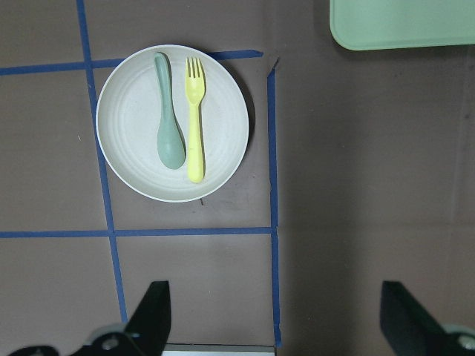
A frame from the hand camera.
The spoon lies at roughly 46.8 cm from the camera.
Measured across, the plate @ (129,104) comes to 19.9 cm.
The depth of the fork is 45.3 cm.
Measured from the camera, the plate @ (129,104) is 46.9 cm away.
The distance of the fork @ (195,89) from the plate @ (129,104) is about 9.4 cm.
